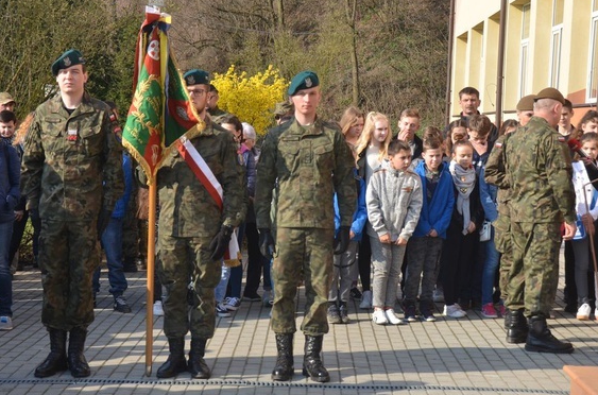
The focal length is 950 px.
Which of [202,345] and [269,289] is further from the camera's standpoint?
[269,289]

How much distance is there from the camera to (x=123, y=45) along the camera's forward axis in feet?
69.4

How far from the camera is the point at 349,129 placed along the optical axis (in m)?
9.05

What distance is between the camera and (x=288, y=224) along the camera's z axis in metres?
6.61

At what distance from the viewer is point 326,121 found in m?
7.02

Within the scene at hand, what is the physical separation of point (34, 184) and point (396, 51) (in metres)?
28.0

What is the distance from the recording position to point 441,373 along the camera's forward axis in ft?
22.6

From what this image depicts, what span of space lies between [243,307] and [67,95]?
3696 millimetres

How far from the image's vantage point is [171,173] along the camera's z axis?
6.63 metres

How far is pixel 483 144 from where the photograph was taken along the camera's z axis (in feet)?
32.0

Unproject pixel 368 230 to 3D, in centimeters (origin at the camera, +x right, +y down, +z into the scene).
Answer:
(65, 31, 890)

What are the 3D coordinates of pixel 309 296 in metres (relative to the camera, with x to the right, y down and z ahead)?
(0.07, 0.70, 6.66)

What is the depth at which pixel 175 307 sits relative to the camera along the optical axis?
663 centimetres

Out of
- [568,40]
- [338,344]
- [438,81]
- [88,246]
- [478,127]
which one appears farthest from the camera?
[438,81]

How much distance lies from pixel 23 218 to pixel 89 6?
7947mm

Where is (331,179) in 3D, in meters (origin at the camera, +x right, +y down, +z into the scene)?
(0.23, -0.13, 6.75)

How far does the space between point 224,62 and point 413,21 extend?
25.0 feet

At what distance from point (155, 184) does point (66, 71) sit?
3.28ft

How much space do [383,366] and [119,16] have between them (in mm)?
13891

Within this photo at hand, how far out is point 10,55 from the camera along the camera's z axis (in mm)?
16055

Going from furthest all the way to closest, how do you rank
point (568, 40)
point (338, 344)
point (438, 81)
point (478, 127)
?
point (438, 81)
point (568, 40)
point (478, 127)
point (338, 344)

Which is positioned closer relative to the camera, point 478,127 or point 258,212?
point 258,212
